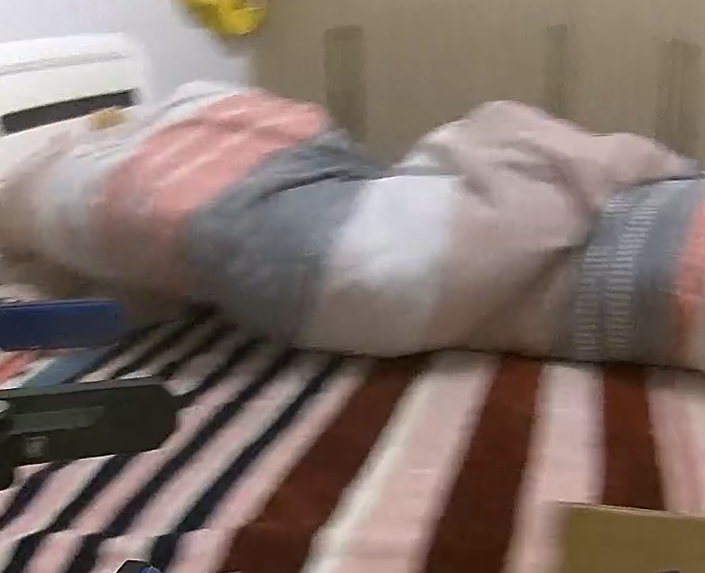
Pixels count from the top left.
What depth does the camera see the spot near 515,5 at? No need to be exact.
around 183 centimeters
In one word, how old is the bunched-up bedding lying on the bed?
Unknown
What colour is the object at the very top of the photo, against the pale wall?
Bright yellow
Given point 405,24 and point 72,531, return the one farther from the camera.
point 405,24
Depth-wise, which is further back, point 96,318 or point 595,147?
point 595,147
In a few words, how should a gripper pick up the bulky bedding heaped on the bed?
Pinch a loose fold, lift slowly
